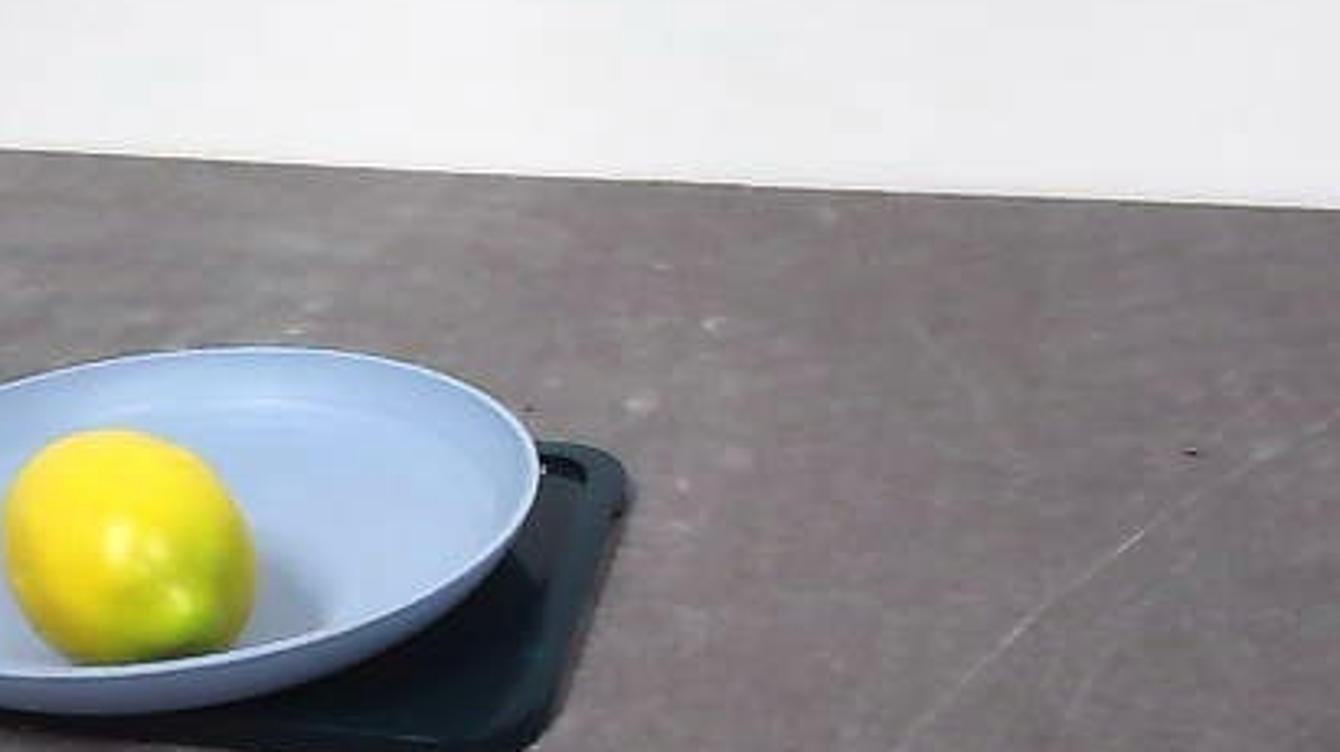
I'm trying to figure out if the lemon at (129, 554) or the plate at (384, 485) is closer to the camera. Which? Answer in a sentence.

Between the lemon at (129, 554) and the plate at (384, 485), the lens is nearest to the lemon.

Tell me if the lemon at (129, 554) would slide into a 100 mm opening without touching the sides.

Yes.

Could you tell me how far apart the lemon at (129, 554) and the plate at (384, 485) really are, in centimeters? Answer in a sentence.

The plate at (384, 485) lies at a distance from the lemon at (129, 554) of about 11.8 cm.

